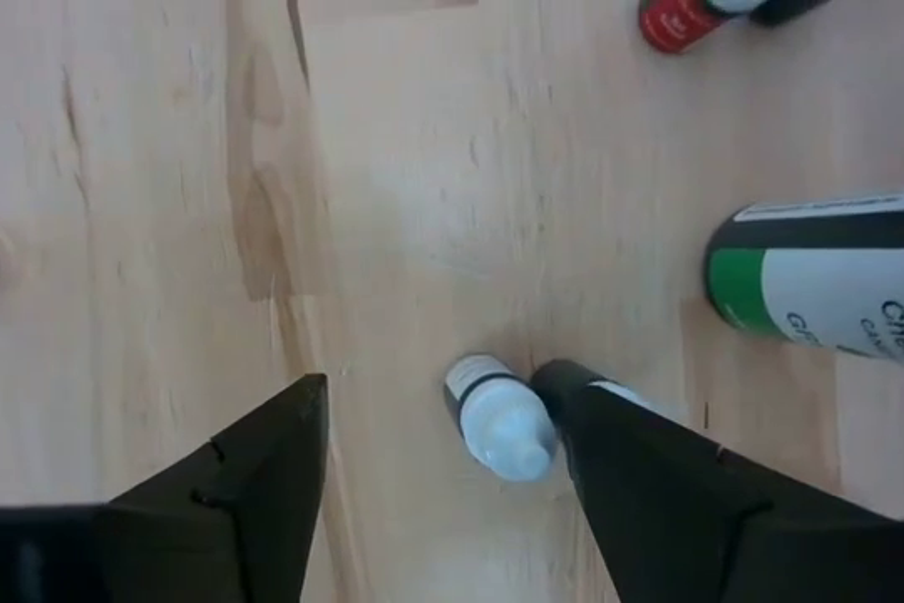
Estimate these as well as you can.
the green-capped bottle at 817,267 height off gripper centerline, wrist view = up by 2.7cm
required lateral move for the green-capped bottle at 817,267 = right
lateral gap from the fingertips to the small white-capped bottle at 496,409 = right by 0.8cm
the green-capped bottle at 817,267 forward distance from tips along the approach axis = 0.6cm
